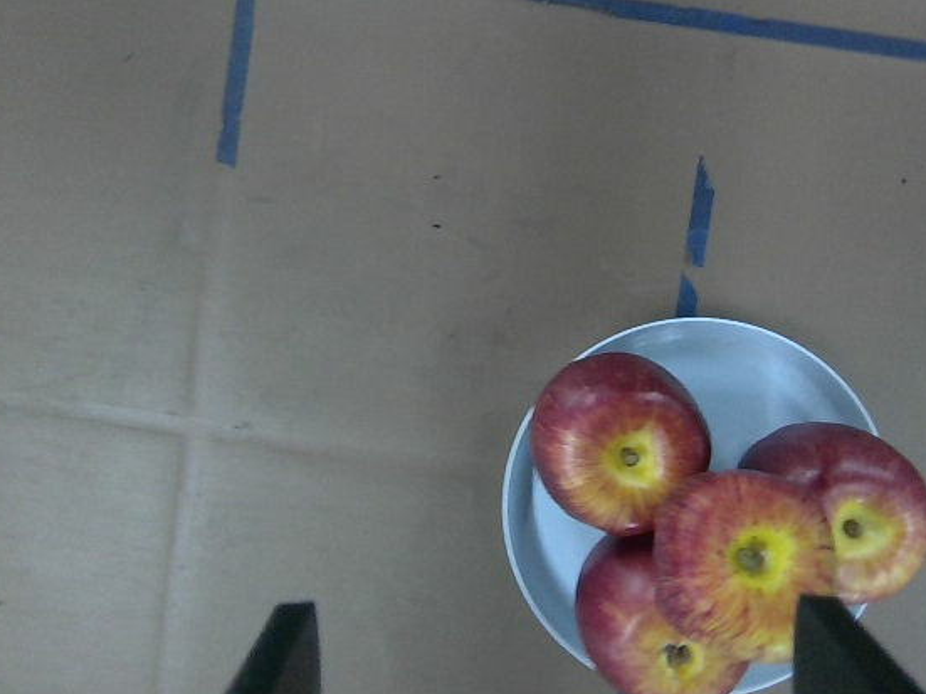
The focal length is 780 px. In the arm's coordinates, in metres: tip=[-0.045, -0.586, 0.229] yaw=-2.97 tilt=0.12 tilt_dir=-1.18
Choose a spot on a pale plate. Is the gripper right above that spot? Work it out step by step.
Pale plate: pixel (753, 383)
Going straight down, the gripper lands at: (537, 479)
Error right in the image ≈ 0.106 m
Error up in the image ≈ 0.035 m
Image right, in the arm's axes = (cos(yaw), sin(yaw)) = (cos(-2.97), sin(-2.97)) = (-0.985, -0.171)
Image up, in the arm's axes = (-sin(yaw), cos(yaw)) = (0.171, -0.985)
Move = error right × image right + error up × image up = 0.106 × (-0.985, -0.171) + 0.035 × (0.171, -0.985) = (-0.098, -0.053) m
New position = tip + move = (-0.045, -0.586) + (-0.098, -0.053) = (-0.143, -0.639) m
Distance to move = √((-0.098)² + (-0.053)²) = 0.111 m
Lined up (within 0.02 m)? 0.111 ≥ 0.02, so no
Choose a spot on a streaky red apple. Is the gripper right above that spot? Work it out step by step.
Streaky red apple: pixel (619, 431)
Going straight down, the gripper lands at: (537, 479)
Error right in the image ≈ 0.032 m
Error up in the image ≈ 0.022 m
Image right, in the arm's axes = (cos(yaw), sin(yaw)) = (cos(-2.97), sin(-2.97)) = (-0.985, -0.171)
Image up, in the arm's axes = (-sin(yaw), cos(yaw)) = (0.171, -0.985)
Move = error right × image right + error up × image up = 0.032 × (-0.985, -0.171) + 0.022 × (0.171, -0.985) = (-0.028, -0.027) m
New position = tip + move = (-0.045, -0.586) + (-0.028, -0.027) = (-0.073, -0.613) m
Distance to move = √((-0.028)² + (-0.027)²) = 0.039 m
Lined up (within 0.02 m)? 0.039 ≥ 0.02, so no
